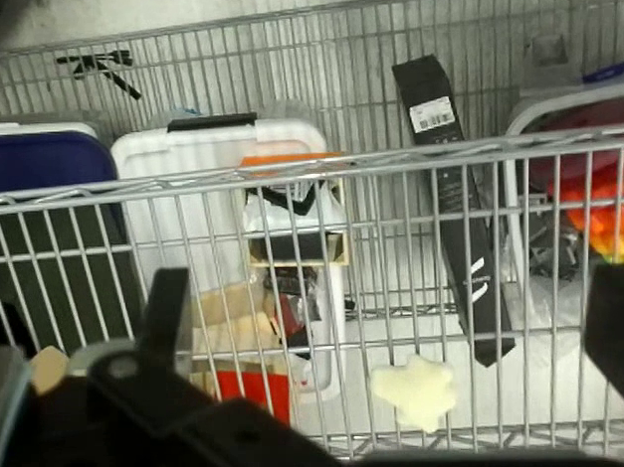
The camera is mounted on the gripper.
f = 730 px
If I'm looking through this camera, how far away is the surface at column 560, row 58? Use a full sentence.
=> From the look of it, the surface at column 560, row 58 is 1.039 m from the camera.
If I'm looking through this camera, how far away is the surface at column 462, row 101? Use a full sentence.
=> From the look of it, the surface at column 462, row 101 is 1.106 m from the camera.
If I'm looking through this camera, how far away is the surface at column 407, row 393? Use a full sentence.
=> From the look of it, the surface at column 407, row 393 is 0.557 m from the camera.
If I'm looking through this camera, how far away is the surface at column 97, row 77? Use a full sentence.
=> From the look of it, the surface at column 97, row 77 is 1.139 m from the camera.
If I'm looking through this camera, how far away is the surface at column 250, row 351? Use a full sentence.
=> From the look of it, the surface at column 250, row 351 is 0.914 m from the camera.
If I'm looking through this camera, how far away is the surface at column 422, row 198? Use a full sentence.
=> From the look of it, the surface at column 422, row 198 is 1.164 m from the camera.
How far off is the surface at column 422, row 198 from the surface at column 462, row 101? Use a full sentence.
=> Measured point to point, the surface at column 462, row 101 and the surface at column 422, row 198 are 0.162 m apart.
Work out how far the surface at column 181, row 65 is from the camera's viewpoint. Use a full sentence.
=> From the viewpoint of this photo, the surface at column 181, row 65 is 1.116 m away.
